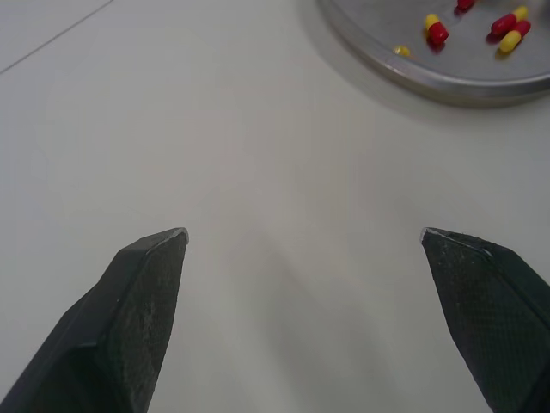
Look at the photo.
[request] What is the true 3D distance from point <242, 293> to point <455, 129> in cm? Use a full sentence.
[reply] The 3D distance between point <242, 293> and point <455, 129> comes to 14.1 centimeters.
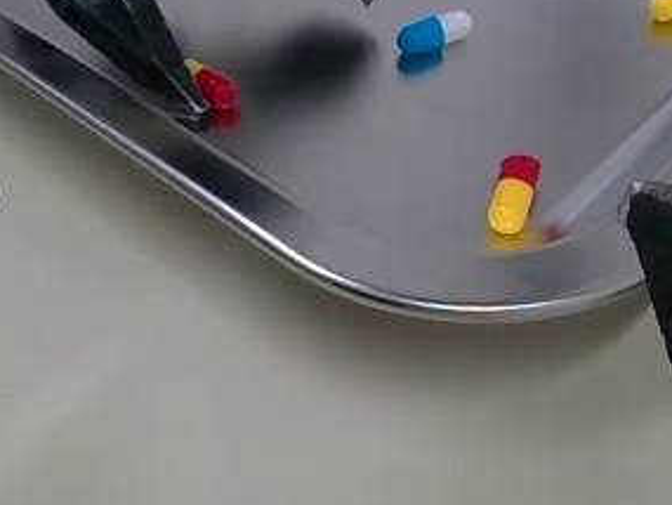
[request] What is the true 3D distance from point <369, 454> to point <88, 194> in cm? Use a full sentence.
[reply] The 3D distance between point <369, 454> and point <88, 194> comes to 8.8 centimeters.
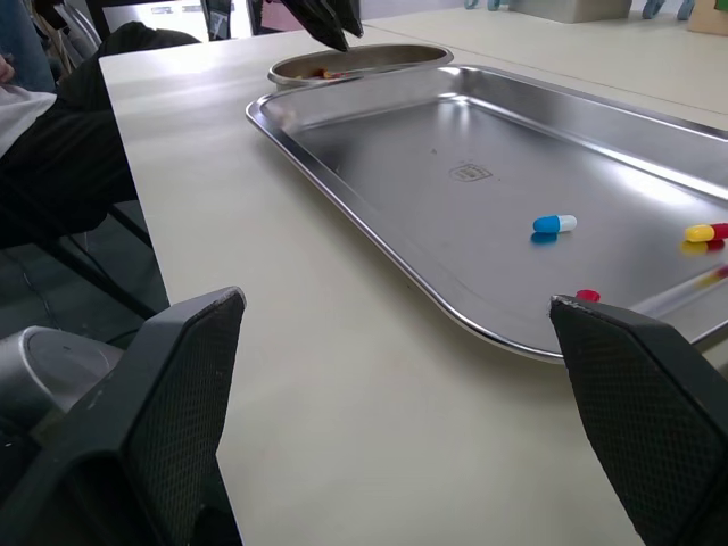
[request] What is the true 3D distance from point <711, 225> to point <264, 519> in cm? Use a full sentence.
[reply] The 3D distance between point <711, 225> and point <264, 519> comes to 21.6 centimeters.
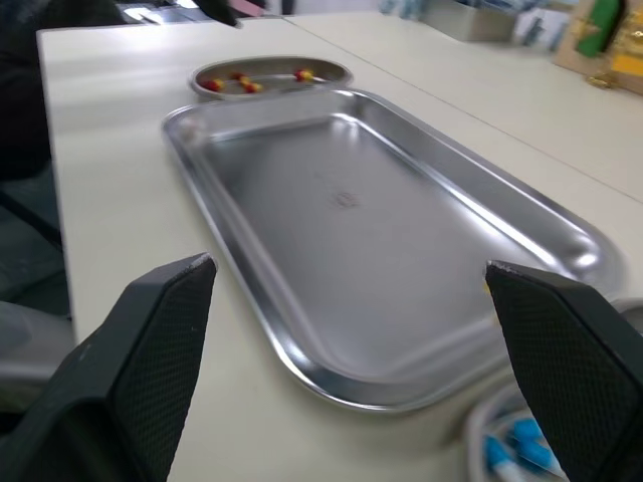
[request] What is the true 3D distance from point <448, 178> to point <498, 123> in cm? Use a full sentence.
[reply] The 3D distance between point <448, 178> and point <498, 123> comes to 16.1 centimeters.
